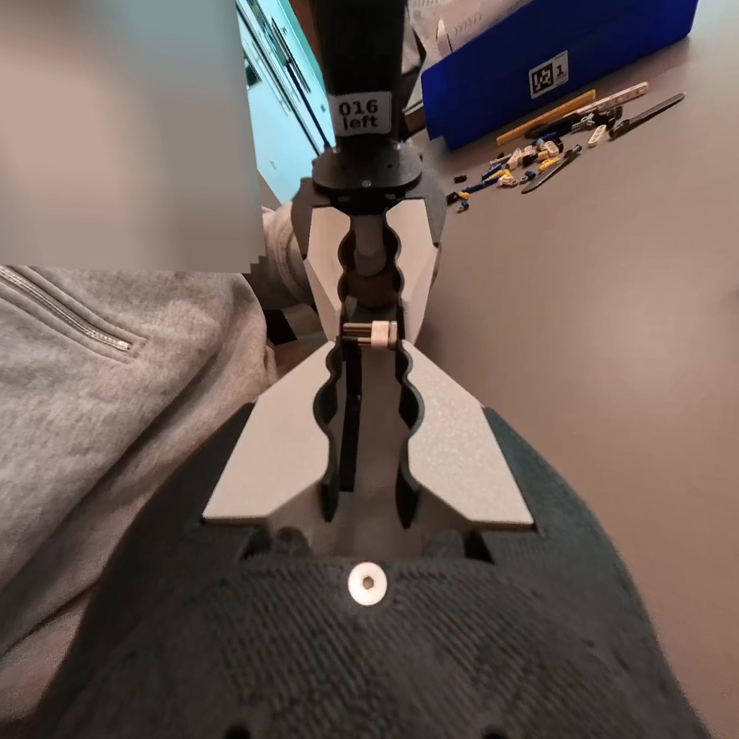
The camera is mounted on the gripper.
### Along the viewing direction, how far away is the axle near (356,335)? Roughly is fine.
~0.15m

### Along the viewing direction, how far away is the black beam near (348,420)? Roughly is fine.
~0.17m

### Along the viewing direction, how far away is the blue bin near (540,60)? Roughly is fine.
~0.37m

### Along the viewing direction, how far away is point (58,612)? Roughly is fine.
~0.19m

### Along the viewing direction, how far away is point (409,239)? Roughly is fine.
~0.18m

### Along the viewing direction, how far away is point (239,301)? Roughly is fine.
~0.31m

